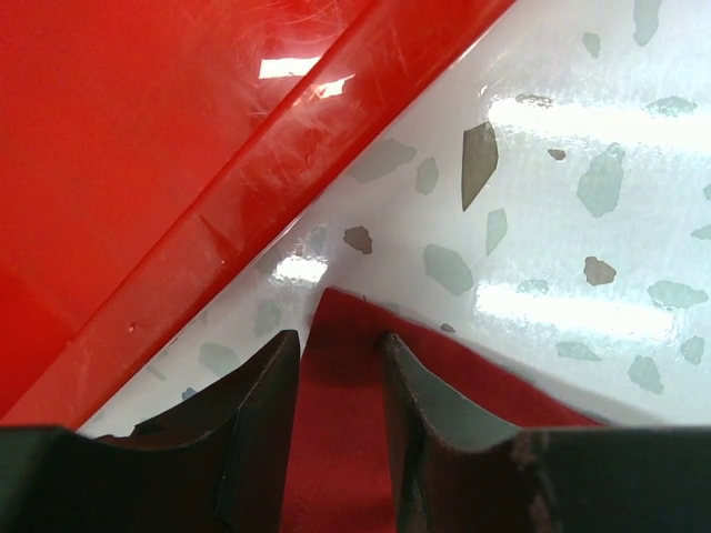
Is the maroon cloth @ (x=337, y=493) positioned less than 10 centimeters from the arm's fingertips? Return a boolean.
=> true
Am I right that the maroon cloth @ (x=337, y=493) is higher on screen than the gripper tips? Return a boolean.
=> false
